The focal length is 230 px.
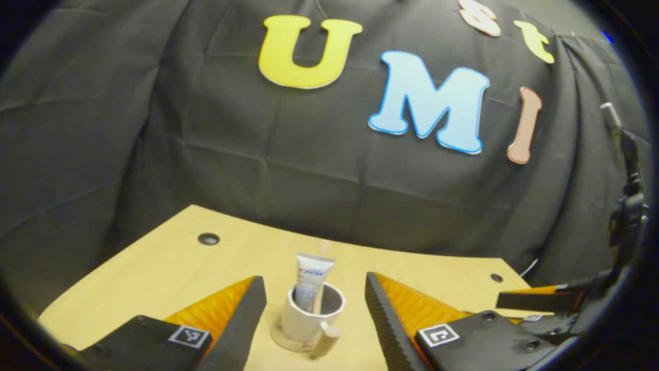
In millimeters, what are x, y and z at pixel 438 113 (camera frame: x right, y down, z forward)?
(372, -273, 671)

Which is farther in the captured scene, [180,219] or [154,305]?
[180,219]

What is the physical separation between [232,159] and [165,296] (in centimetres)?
58.5

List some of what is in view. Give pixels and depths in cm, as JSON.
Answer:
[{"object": "worktop", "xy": [181, 272], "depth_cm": 37.2}, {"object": "cup", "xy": [311, 317], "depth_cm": 25.3}, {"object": "coaster", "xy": [286, 340], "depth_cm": 29.5}]

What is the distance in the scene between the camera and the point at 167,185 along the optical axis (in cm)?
79.0

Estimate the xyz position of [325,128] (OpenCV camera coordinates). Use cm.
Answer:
(-1.2, -21.7, 73.4)

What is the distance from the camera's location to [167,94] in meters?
0.70

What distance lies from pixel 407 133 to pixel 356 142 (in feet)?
0.58

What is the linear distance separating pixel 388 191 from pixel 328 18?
0.78 meters

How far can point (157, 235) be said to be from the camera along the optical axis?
44.9 cm

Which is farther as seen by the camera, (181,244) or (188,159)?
(188,159)

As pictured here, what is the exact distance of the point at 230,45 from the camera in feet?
2.18

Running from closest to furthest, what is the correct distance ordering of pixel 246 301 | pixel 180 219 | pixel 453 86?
1. pixel 246 301
2. pixel 180 219
3. pixel 453 86

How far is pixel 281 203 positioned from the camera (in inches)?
31.01

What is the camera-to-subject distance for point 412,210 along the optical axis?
2.492ft

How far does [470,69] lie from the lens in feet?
2.01

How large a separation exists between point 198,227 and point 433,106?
85.1 cm

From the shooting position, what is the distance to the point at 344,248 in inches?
26.54
